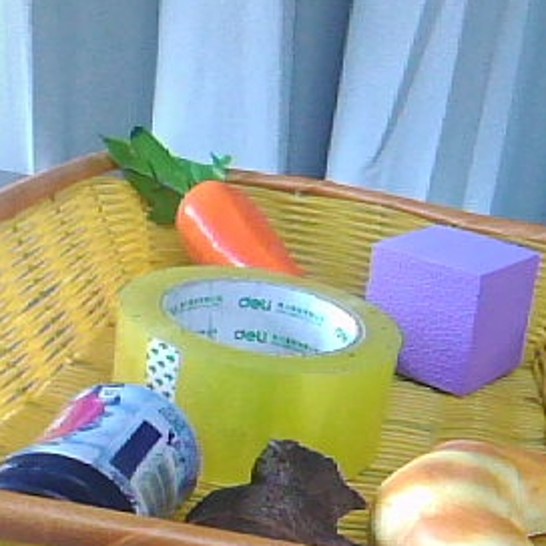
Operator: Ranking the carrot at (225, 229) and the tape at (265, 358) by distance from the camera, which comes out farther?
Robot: the carrot
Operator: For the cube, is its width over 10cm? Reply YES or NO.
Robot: NO
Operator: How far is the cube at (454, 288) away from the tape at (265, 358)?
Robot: My estimate is 13.3cm.
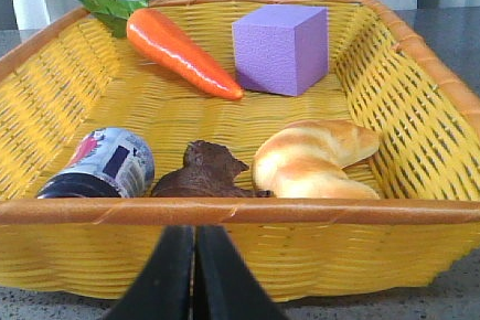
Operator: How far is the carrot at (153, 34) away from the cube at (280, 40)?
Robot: My estimate is 11.6cm.
